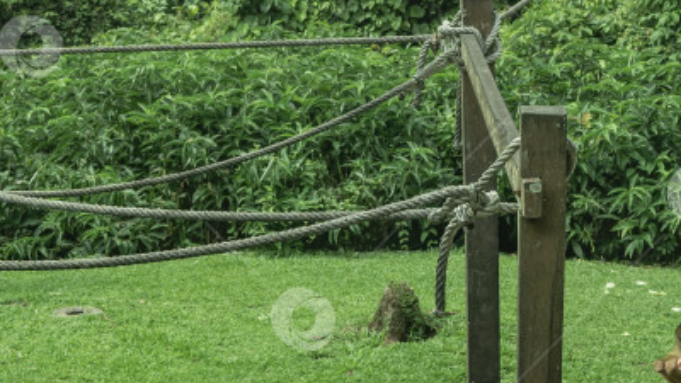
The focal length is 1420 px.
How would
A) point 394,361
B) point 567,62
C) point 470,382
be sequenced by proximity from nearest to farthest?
point 470,382 → point 394,361 → point 567,62

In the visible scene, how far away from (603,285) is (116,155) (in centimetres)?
327

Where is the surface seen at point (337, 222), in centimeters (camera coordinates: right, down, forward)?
(-1, 7, 347)

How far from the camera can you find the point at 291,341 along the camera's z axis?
7.17 metres

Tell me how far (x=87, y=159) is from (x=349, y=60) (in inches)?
77.8

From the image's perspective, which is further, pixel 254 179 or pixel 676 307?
pixel 254 179

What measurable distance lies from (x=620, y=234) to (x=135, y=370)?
3.27 meters

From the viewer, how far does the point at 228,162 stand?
230 inches

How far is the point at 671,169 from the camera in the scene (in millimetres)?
8621

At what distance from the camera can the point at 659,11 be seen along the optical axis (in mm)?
10123

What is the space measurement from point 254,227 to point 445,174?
1.27 metres

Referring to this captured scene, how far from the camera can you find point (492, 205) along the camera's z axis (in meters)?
3.27

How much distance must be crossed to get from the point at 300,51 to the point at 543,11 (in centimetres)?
186

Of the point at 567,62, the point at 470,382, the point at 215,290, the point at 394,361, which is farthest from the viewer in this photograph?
the point at 567,62

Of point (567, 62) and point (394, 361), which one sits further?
point (567, 62)

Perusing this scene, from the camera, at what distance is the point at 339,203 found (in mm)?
8797

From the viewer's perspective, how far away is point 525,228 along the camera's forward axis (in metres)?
2.78

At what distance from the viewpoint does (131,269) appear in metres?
8.53

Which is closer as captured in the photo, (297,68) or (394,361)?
(394,361)

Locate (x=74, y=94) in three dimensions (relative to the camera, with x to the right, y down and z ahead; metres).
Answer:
(-1.79, -0.65, 9.64)

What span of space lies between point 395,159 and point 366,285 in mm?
1249

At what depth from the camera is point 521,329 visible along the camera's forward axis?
9.29 feet

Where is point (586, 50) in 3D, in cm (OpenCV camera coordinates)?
(165, -95, 951)
